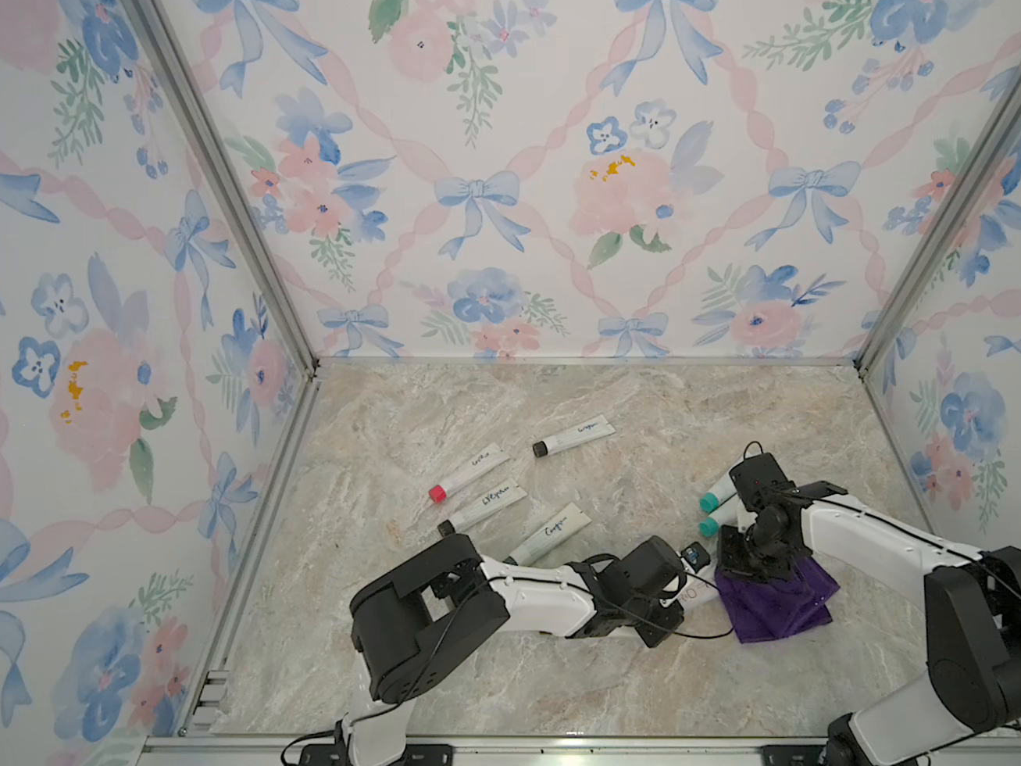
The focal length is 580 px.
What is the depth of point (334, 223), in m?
1.022
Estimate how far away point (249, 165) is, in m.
0.933
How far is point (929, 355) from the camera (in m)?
1.078
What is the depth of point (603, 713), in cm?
81.0
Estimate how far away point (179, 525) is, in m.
0.842
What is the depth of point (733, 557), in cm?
82.8
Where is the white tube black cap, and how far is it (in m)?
(600, 428), 1.114 m
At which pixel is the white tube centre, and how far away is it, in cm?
(573, 520), 99.3 cm
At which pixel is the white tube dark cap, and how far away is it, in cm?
(506, 494), 102.3 cm
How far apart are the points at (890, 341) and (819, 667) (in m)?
0.688
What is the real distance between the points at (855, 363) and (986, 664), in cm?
92.3
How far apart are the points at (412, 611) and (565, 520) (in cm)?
49.8
